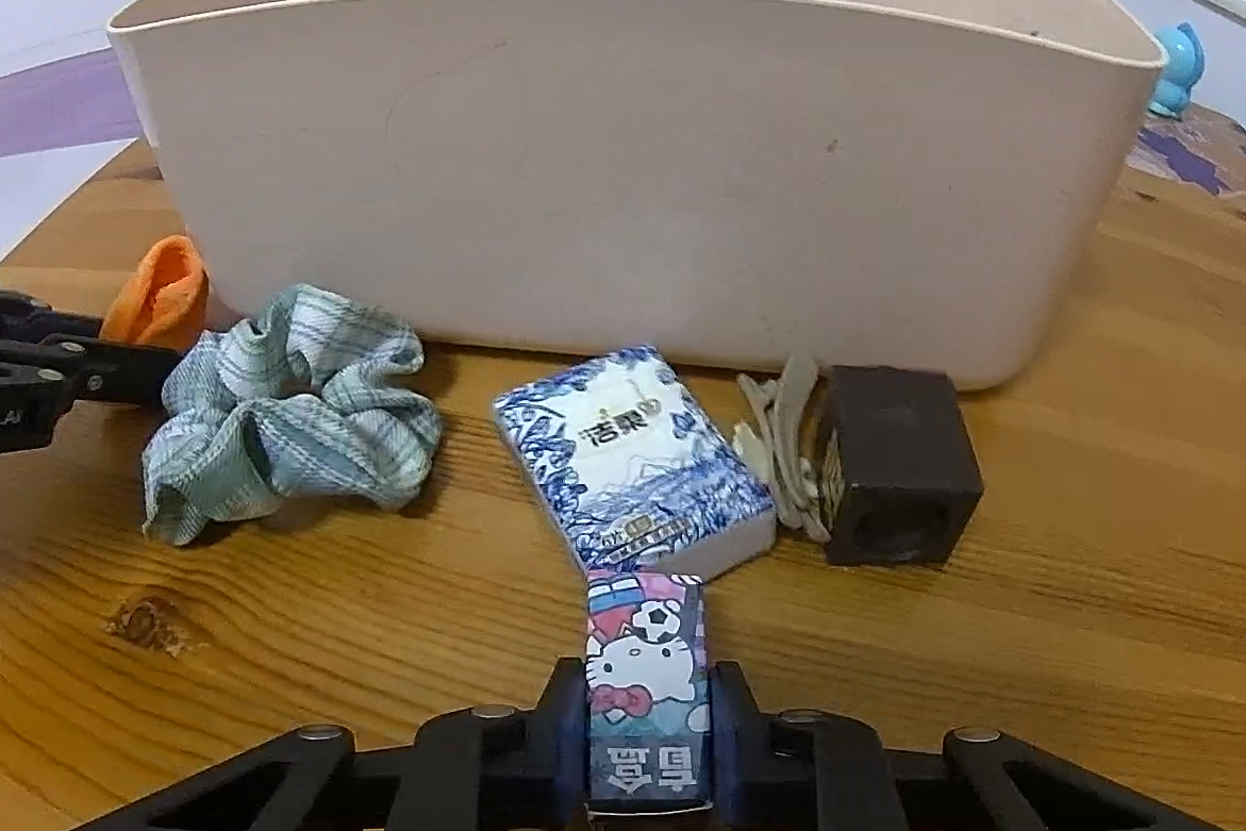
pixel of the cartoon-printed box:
(649, 690)
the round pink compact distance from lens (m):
no round pink compact in view
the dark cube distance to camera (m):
0.175
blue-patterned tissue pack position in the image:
(633, 461)
